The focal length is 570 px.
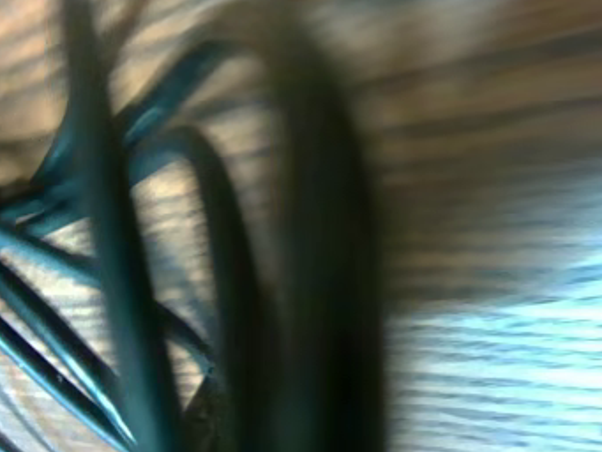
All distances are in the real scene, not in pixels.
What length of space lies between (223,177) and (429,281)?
3.3 cm

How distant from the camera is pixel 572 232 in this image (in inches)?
2.76

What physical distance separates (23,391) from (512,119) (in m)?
0.17

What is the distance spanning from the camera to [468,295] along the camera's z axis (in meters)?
0.08

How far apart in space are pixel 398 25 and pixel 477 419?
0.221 feet

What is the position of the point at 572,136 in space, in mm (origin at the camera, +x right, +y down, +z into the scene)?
(29, -10, 63)

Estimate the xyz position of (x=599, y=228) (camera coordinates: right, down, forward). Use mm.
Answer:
(35, 0, 69)

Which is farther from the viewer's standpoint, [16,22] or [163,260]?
[163,260]

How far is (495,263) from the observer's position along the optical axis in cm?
7.7

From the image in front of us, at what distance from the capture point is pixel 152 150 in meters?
0.09

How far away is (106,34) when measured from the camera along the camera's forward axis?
0.08 meters

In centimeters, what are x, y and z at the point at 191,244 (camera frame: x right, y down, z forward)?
(-1.8, 0.3, 9.6)

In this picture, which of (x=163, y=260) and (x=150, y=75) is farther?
(x=163, y=260)

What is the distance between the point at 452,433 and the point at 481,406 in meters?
0.01

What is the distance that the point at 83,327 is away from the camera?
12.7 cm

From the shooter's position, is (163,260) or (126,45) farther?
(163,260)

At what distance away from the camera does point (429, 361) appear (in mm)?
93

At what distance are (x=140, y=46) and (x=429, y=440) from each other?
8.3cm

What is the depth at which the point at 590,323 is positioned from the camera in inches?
3.07

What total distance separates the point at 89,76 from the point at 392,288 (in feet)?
0.18

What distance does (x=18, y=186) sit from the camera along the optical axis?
103 millimetres
